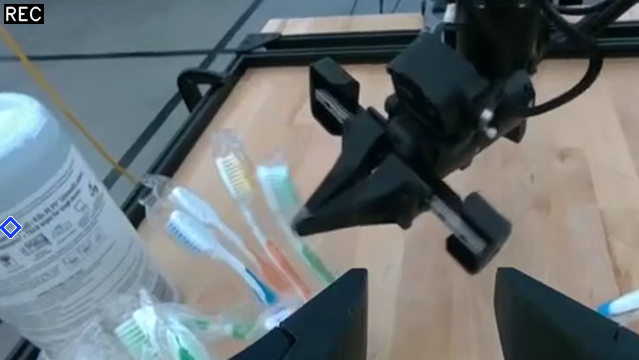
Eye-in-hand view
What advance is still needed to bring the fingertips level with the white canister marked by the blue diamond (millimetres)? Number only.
150
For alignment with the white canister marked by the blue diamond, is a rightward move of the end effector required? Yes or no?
No.
